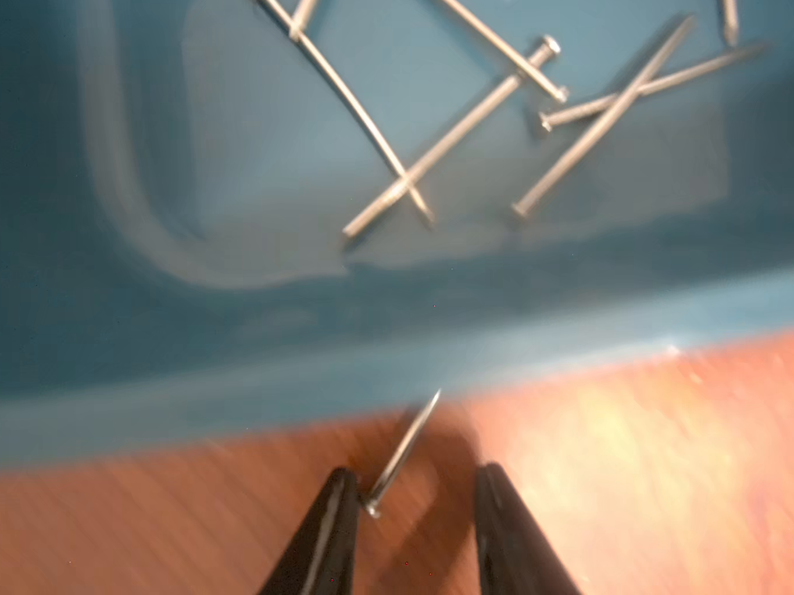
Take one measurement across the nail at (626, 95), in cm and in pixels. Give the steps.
Actual span ≈ 7.2 cm
Endpoints: (517, 215), (694, 22)
Apparent span = √((694 - 517)² + (215 - 22)²) = 262 px
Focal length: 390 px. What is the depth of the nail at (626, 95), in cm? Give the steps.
Depth = focal length · actual span / apparent span = 390 · 7.2 / 262 = 10.7 cm
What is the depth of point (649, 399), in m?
0.104
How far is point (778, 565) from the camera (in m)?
0.103
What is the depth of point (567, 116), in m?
0.104
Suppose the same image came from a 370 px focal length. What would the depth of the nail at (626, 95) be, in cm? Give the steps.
Depth = focal length · actual span / apparent span = 370 · 7.2 / 262 = 10.2 cm
